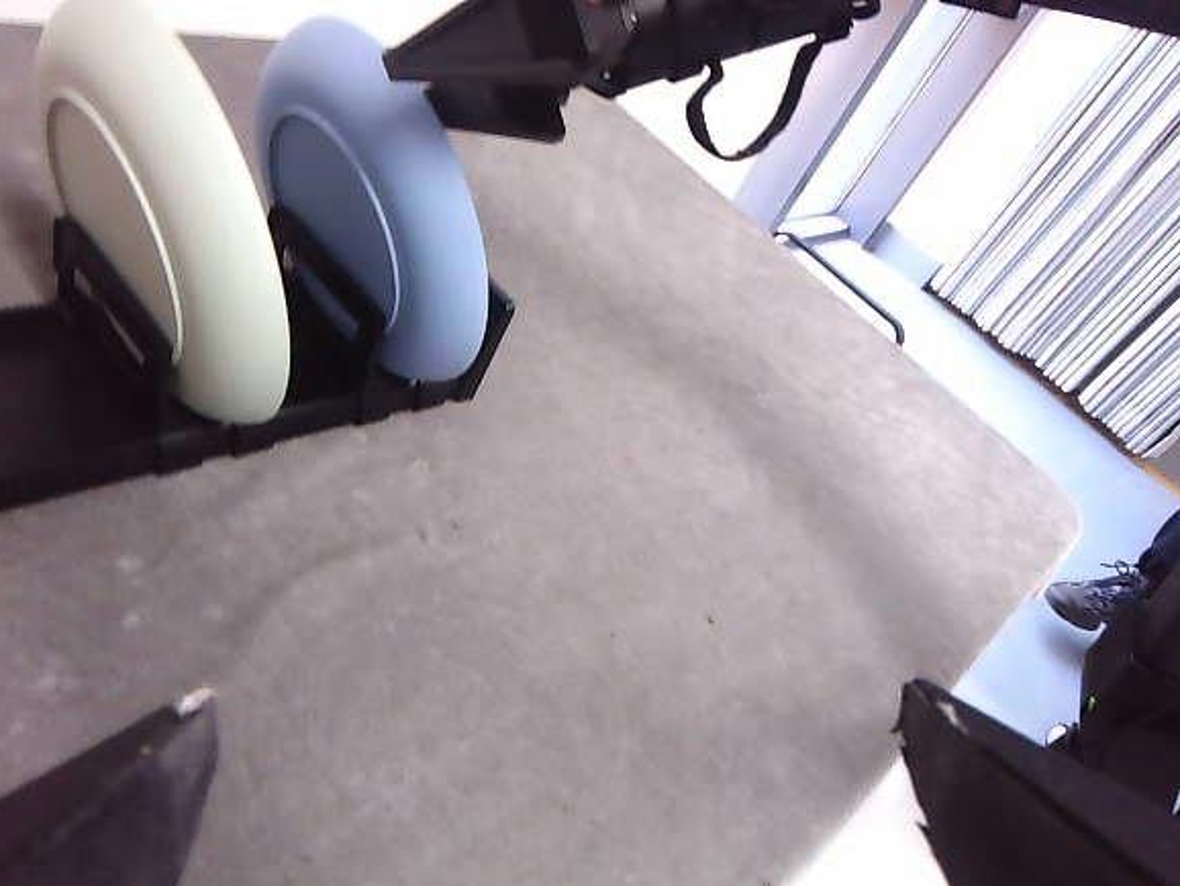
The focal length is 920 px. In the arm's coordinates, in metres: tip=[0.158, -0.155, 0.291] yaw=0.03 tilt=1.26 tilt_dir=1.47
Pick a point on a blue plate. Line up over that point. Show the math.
Blue plate: pixel (380, 197)
Going straight down, the gripper lands: below the picture
Gap right in the picture ≈ -0.052 m
Gap up in the picture ≈ 0.353 m
Picture right, in the arm's axes = (cos(yaw), sin(yaw)) = (cos(0.03), sin(0.03)) = (1.000, 0.030)
Picture up, in the arm's axes = (-sin(yaw), cos(yaw)) = (-0.030, 1.000)
Move = gap right · picture right + gap up · picture up = -0.052 · (1.000, 0.030) + 0.353 · (-0.030, 1.000) = (-0.063, 0.351) m
Target = tip + move = (0.158, -0.155) + (-0.063, 0.351) = (0.095, 0.196) m
Distance to move = √((-0.063)² + 0.351²) = 0.357 m
Lined up before moving (within 0.02 m)? 0.357 ≥ 0.02, so no
